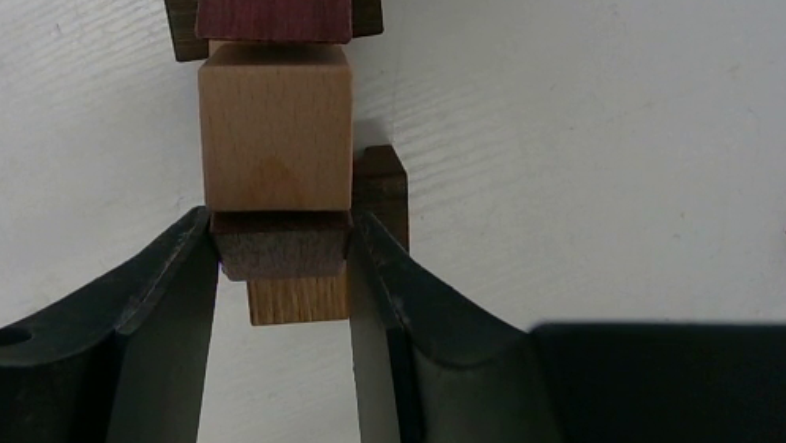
Operator: Out of the grey-brown block near column 279, row 255 and the pale tan cube near column 275, row 125, which is closer to where the gripper's fingertips are?
Options: the pale tan cube | the grey-brown block
Robot: the grey-brown block
Operator: is the dark brown bar near column 182, row 7 on the right or left of the robot hand in this shot?
Options: left | right
Robot: left
Operator: In the image, is the dark brown bar near column 182, row 7 down or up with respect to the grey-brown block near column 279, row 255?
Options: down | up
Robot: up
